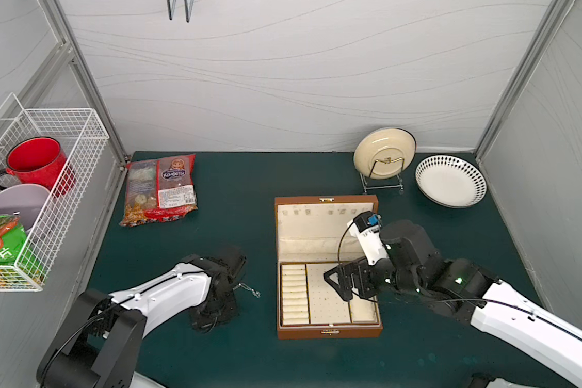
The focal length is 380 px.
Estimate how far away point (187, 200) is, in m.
1.067
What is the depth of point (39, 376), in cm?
44.7
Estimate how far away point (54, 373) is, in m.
0.440
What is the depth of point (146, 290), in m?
0.530
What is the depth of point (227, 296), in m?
0.825
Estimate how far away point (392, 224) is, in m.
0.619
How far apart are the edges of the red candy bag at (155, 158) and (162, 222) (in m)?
0.212
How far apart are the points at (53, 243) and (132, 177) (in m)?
0.512
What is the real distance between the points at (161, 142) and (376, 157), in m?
0.689
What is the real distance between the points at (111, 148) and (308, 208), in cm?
71.8
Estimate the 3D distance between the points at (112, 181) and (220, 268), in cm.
73.2
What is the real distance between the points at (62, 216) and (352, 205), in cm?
58.3
